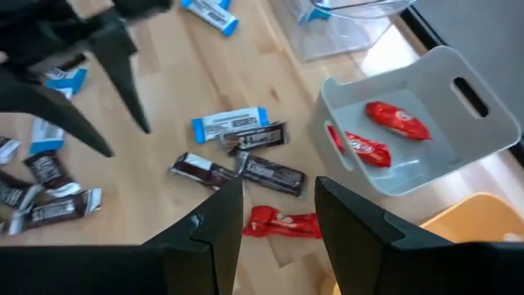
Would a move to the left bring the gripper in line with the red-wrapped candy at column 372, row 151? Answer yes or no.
no

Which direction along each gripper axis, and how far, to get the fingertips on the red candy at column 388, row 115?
right by 15.2 cm, down by 2.7 cm and forward by 23.6 cm

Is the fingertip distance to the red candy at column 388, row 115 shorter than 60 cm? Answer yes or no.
yes

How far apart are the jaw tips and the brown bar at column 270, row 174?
19.7 cm

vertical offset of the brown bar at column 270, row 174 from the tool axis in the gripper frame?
down by 8.2 cm

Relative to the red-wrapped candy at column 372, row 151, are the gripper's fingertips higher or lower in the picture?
lower

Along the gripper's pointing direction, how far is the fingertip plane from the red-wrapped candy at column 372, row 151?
20.4 cm

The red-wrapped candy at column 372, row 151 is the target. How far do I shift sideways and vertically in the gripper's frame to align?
right by 12.4 cm and down by 6.3 cm

